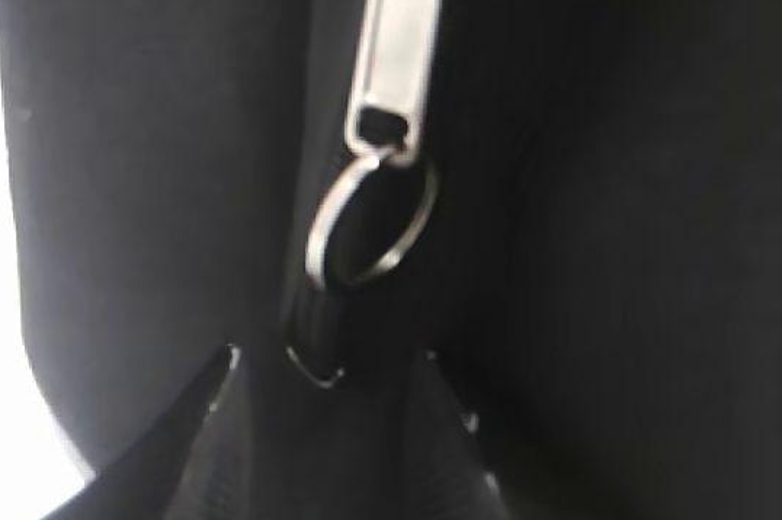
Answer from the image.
(1) How far left/right must the TCP travel to sit in line with the zipper at column 381, row 98?
Solution: Estimate: 0.6 centimetres right.
(2) Please tell me the depth of the zipper at column 381, row 98 as seen from the camera.
Solution: About 9.4 centimetres from the camera.
